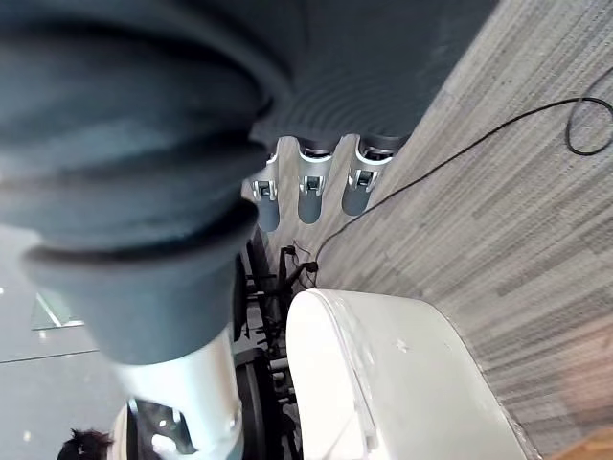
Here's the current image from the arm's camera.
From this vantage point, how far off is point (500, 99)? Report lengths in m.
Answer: 0.678
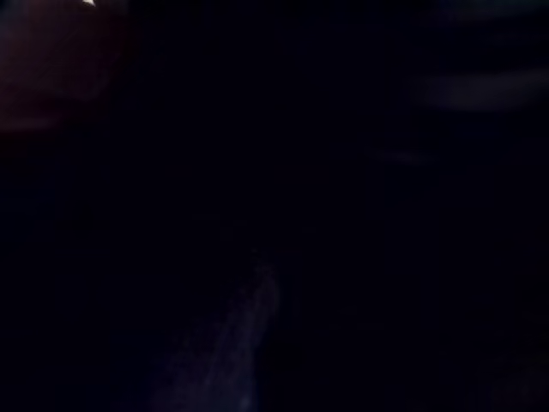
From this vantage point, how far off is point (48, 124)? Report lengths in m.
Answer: 0.076
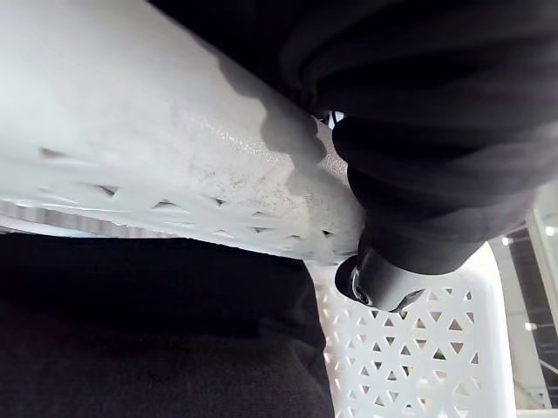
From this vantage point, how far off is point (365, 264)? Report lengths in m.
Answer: 0.087
